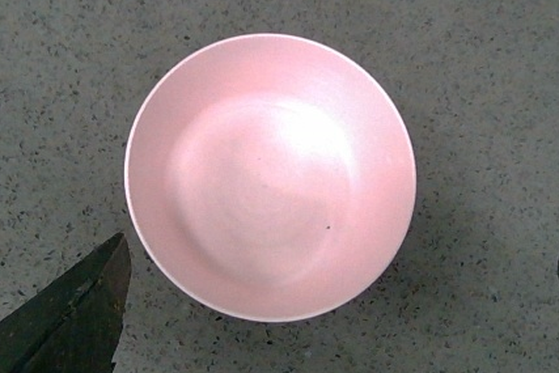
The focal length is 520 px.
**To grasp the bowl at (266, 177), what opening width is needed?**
120 mm

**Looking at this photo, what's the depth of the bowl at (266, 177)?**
257 mm

